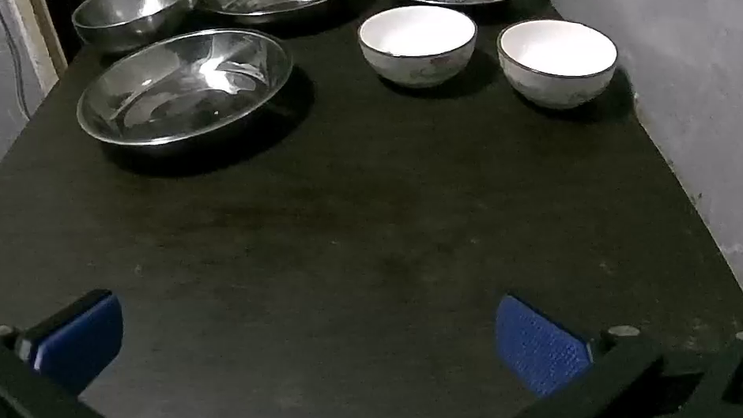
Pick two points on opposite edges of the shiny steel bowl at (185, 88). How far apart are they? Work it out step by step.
Real size ≈ 16.2 cm
Edge pixels: (80, 125), (289, 56)
Size in the image = √((289 − 80)² + (125 − 56)²) = 220 px
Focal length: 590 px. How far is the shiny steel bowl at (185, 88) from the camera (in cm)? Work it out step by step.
Depth = focal length × real size ÷ size in the image = 590 × 16.2 ÷ 220 = 43.4 cm
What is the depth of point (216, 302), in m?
0.289
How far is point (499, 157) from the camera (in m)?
0.352
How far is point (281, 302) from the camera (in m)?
0.283
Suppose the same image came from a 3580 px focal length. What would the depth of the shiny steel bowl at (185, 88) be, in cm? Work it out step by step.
Depth = focal length × real size ÷ size in the image = 3580 × 16.2 ÷ 220 = 263.6 cm
